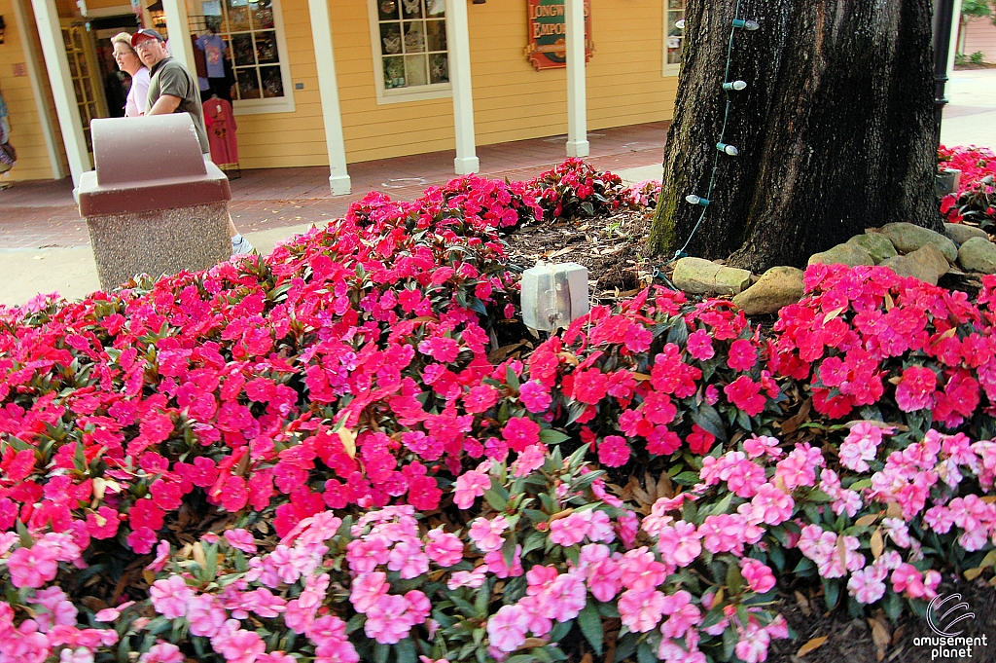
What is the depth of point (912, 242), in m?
2.865
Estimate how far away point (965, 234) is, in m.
3.225
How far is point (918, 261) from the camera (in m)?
2.711
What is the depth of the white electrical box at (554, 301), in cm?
239.8
